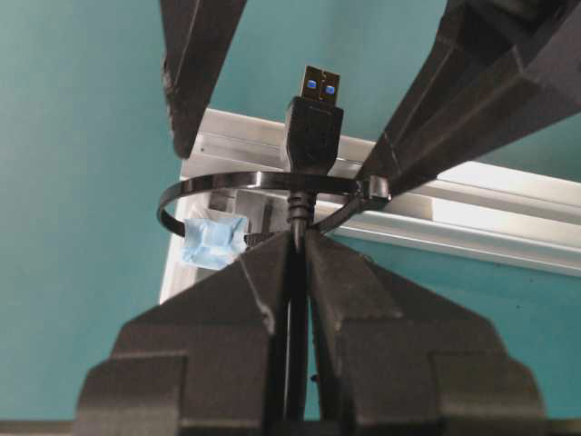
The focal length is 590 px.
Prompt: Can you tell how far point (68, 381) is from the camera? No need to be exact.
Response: about 193mm

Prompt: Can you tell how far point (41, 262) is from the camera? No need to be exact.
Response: about 203mm

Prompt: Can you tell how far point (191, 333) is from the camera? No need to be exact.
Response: about 77mm

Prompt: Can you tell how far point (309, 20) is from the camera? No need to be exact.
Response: about 260mm

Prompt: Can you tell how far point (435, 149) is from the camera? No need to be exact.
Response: about 129mm

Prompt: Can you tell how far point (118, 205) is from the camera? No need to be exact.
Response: about 215mm

